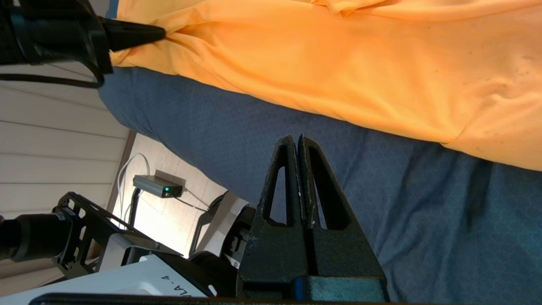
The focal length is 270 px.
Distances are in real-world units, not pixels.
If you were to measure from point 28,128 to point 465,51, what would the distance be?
1.38 metres

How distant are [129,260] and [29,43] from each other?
1.111 ft

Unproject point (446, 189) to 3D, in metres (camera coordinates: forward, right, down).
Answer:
(0.204, 0.134, 0.029)

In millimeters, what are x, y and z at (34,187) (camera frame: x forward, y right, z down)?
(1151, -1002, 152)

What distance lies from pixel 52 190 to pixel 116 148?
0.32 m

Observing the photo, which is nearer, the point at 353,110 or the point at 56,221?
the point at 353,110

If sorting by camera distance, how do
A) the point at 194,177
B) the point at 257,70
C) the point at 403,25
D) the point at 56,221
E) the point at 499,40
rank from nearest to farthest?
the point at 499,40, the point at 403,25, the point at 257,70, the point at 56,221, the point at 194,177

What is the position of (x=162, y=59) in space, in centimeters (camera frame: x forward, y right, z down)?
(39.6, -15.7, -13.4)

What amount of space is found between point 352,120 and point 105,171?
1.47 metres

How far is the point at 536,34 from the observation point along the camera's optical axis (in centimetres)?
17.4

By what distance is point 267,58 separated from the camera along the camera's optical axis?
30.3 centimetres

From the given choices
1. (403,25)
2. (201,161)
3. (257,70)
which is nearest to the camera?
(403,25)

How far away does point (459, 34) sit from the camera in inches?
7.93

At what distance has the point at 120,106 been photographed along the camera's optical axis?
1.644ft

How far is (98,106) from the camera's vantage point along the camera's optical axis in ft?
4.07

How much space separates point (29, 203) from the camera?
3.799 feet

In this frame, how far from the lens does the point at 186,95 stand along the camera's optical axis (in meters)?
0.38

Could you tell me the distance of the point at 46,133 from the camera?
1.11m

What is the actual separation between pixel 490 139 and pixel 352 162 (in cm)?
10.3

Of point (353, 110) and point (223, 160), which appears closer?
point (353, 110)

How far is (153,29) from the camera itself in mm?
365

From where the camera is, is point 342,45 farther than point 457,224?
Yes

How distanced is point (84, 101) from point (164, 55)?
3.363 ft
